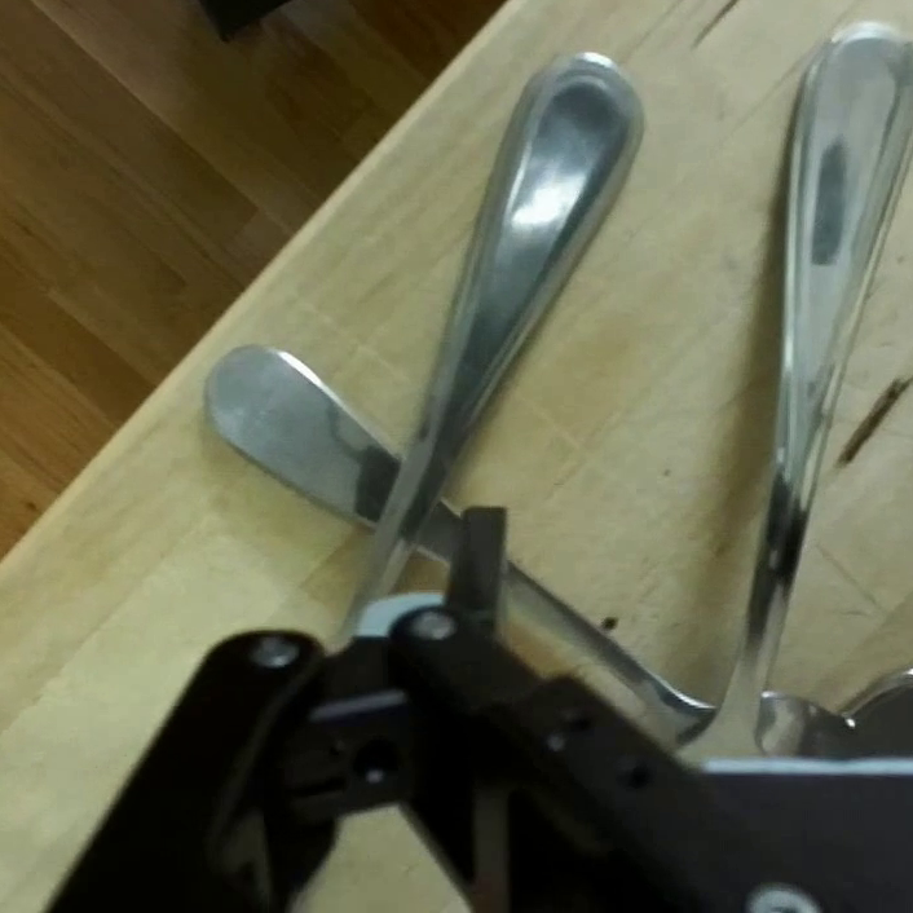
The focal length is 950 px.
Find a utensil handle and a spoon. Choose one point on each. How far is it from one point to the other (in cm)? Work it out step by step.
Utensil handle: pixel (576, 126), depth ≈ 17.1 cm
Spoon: pixel (282, 419), depth ≈ 17.7 cm
Offset across the image ≈ 7.6 cm
Depth offset = 17.7 - 17.1 = 0.6 cm
Straight-line distance = √(offset across the image² + depth offset²) = √(7.6² + 0.6²) = 7.6 cm
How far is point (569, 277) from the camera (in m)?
0.178
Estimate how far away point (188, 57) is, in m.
0.997
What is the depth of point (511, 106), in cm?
17.0
